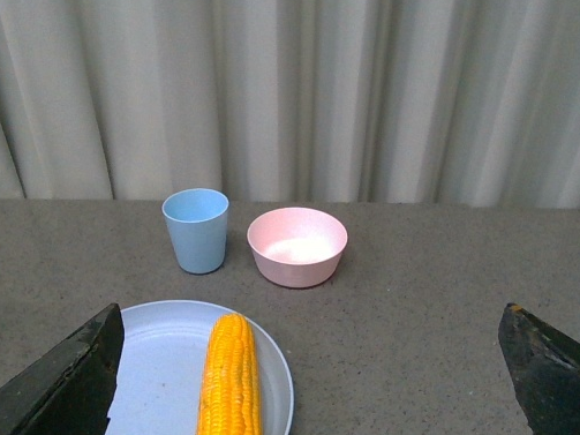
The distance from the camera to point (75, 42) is 0.580m.
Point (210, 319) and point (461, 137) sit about 0.469m from each other.
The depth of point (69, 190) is 0.690m.
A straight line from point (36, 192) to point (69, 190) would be 0.064m long.
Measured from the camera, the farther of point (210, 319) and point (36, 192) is point (36, 192).
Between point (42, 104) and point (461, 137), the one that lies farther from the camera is point (461, 137).
